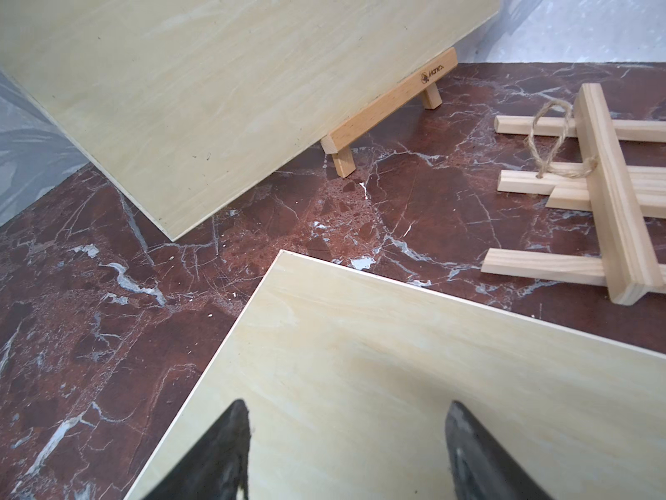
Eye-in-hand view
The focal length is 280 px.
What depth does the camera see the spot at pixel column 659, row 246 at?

19.7 centimeters

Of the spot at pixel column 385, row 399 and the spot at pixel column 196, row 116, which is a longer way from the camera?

the spot at pixel column 196, row 116

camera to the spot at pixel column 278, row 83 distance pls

27.0 centimeters

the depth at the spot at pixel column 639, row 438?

13.7 centimeters

